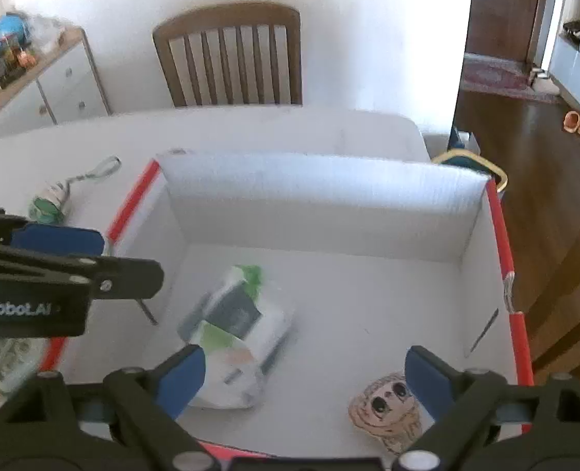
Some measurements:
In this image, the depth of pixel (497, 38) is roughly 233.2 cm.
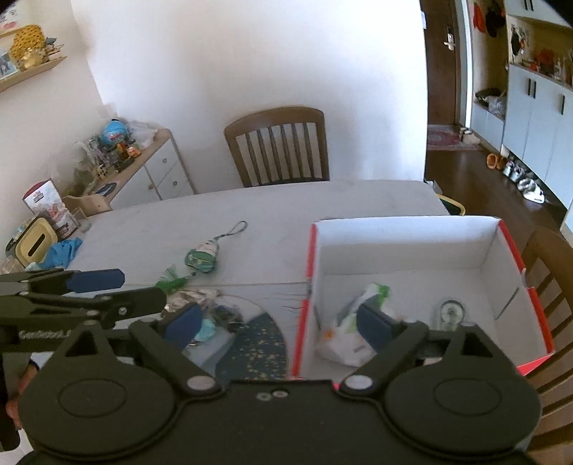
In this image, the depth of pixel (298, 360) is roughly 22.9 cm.
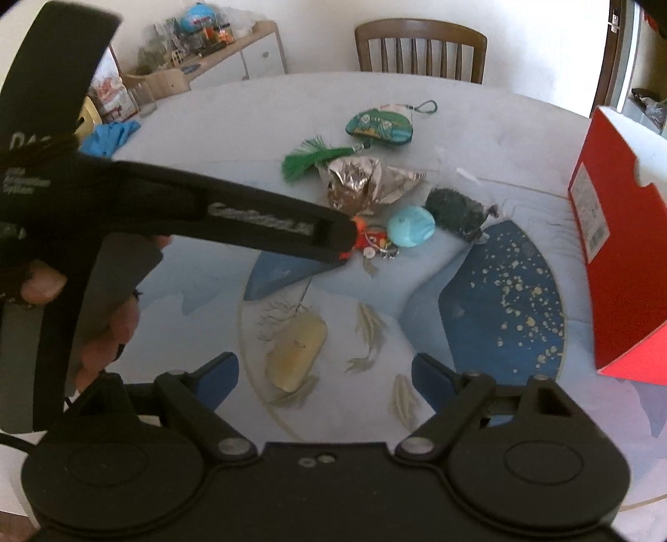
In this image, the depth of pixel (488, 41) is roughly 74.7 cm.
